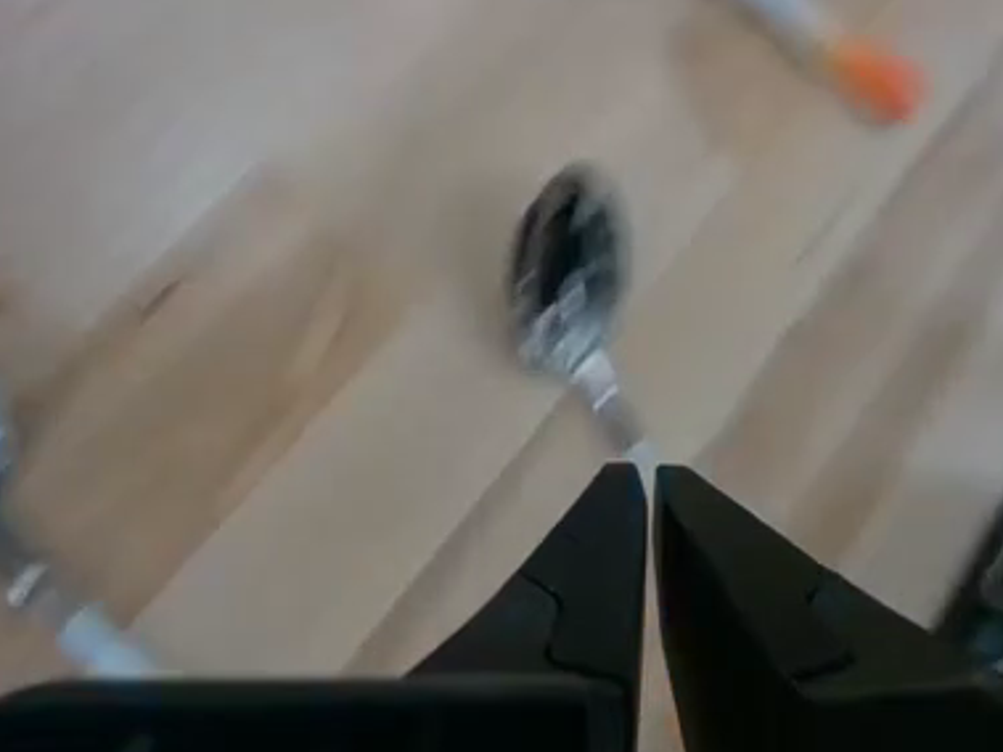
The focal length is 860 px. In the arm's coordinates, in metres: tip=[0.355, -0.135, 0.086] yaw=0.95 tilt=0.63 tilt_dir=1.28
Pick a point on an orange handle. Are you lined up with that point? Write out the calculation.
Orange handle: at (874, 80)
Where the gripper would land if it went straight down: (379, 385)
Error right in the picture ≈ 0.155 m
Error up in the picture ≈ 0.075 m
Picture right, in the arm's axes = (cos(yaw), sin(yaw)) = (cos(0.95), sin(0.95)) = (0.582, 0.813)
Picture up, in the arm's axes = (-sin(yaw), cos(yaw)) = (-0.813, 0.582)
Move = error right × picture right + error up × picture up = 0.155 × (0.582, 0.813) + 0.075 × (-0.813, 0.582) = (0.029, 0.170) m
Goal = tip + move = (0.355, -0.135) + (0.029, 0.170) = (0.384, 0.035) m
Distance to move = √(0.029² + 0.170²) = 0.172 m
Lined up (within 0.02 m)? 0.172 ≥ 0.02, so no
